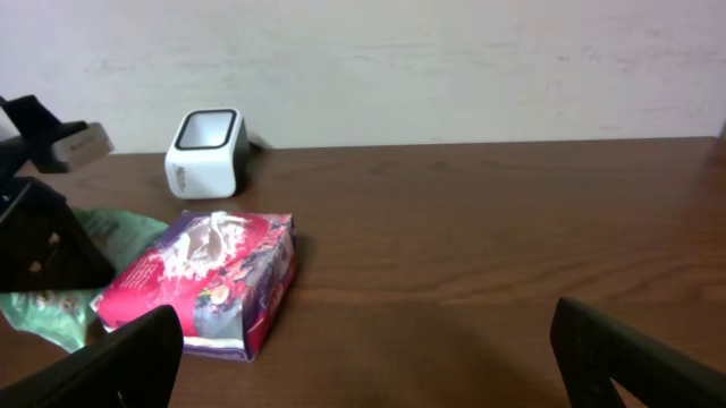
Could you work out how far sideways the hand must move to line up with the green pack at column 57, row 300? Measure in meters. -> 0.23 left
Is the tissue pack at column 204, row 282 left or right of the robot hand? -> left
tool tip to the scanner at column 207, row 150, distance please
Measure in meters. -> 0.42
Measured only along the gripper's pointing direction, how far away from the fingertips is the green pack at column 57, row 300? Measure in meters. -> 0.14
